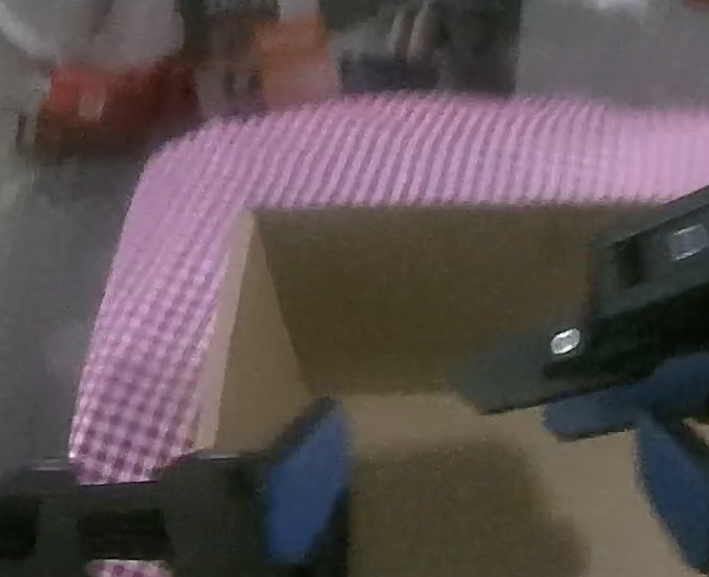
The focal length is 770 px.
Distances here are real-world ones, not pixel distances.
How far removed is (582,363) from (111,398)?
246 mm

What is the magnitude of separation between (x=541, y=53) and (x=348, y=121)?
37.98 inches

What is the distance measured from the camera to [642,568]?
273 mm

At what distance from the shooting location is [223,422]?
20.7cm

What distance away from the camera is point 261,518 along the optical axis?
91 millimetres

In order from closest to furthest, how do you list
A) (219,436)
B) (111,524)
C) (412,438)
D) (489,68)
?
1. (111,524)
2. (219,436)
3. (412,438)
4. (489,68)

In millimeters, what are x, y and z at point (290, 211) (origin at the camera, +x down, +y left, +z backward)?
(-26, 22, -263)

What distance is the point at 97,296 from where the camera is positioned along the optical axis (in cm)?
101.2

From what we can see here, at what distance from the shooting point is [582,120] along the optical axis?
1.468 ft

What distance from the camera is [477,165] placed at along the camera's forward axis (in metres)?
0.430

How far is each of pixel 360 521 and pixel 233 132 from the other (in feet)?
0.841

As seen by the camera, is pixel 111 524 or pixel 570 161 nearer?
pixel 111 524

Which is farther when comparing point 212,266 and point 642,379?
point 212,266

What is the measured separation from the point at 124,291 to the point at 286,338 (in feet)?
0.405

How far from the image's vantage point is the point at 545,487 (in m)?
0.301

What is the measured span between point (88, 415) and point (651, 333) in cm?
27.3

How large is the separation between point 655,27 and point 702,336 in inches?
56.53

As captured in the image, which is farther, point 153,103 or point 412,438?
point 153,103

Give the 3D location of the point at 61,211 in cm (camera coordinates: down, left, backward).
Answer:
(-10.8, 44.8, -111.9)

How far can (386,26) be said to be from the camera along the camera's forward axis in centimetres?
95.4

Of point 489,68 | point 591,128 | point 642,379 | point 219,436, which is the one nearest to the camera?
point 642,379

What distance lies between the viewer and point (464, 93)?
103.7cm

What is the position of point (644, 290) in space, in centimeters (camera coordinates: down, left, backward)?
(0.1, -4.8, -12.2)
